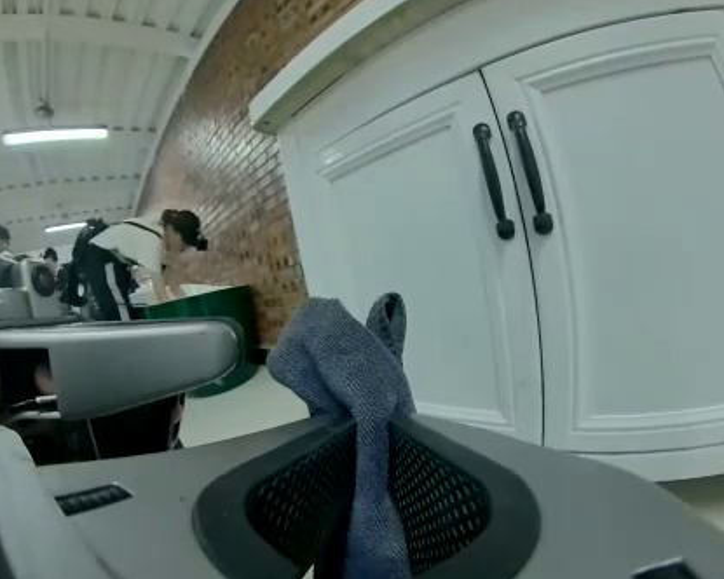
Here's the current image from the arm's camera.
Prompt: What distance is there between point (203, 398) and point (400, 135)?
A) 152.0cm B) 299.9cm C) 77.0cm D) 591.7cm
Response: A

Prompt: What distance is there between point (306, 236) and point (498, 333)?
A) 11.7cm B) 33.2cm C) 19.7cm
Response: B

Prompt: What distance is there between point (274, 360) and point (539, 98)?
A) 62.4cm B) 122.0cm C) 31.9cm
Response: C

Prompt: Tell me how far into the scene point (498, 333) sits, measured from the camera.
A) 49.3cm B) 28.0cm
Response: B

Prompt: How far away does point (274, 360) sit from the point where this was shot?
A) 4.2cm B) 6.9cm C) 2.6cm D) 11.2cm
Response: D

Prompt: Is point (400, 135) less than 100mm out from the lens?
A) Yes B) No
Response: B

